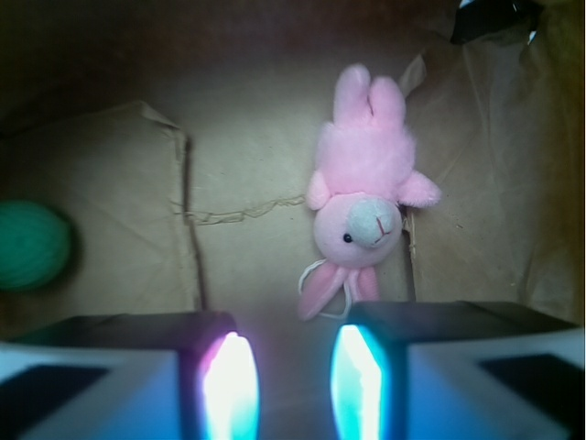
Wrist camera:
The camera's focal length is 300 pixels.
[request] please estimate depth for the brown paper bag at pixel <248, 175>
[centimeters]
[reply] around 15 cm
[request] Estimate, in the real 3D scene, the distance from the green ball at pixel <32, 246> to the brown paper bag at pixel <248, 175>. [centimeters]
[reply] around 10 cm
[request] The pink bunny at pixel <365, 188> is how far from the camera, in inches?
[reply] around 5 in
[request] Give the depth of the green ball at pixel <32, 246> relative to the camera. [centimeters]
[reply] around 12 cm
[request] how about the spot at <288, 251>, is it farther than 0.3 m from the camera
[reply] no
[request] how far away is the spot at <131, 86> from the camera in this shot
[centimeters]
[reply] around 14 cm
